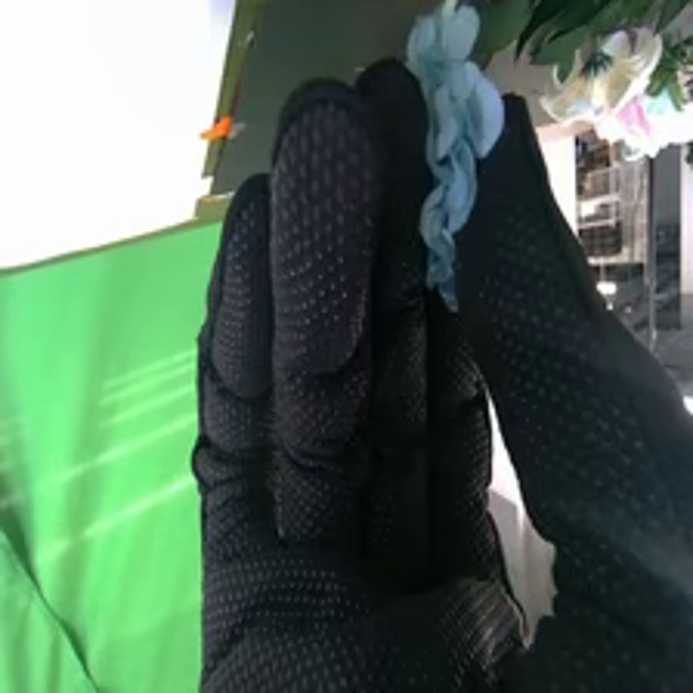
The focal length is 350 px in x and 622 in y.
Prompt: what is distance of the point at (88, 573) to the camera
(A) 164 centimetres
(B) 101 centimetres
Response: B

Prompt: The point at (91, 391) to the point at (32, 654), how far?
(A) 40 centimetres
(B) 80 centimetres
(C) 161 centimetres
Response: A

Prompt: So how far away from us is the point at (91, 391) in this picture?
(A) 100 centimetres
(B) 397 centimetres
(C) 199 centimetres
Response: A

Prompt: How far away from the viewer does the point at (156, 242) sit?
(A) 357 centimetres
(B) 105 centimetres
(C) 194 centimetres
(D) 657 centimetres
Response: B

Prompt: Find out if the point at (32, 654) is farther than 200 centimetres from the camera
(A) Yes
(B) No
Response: B

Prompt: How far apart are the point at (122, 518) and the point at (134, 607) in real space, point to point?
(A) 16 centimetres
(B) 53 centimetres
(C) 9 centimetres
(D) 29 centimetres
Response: A

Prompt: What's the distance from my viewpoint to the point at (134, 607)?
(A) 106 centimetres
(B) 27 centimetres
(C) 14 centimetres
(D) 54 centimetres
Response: A

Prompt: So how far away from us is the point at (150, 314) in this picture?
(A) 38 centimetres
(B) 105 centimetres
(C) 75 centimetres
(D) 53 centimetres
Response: B

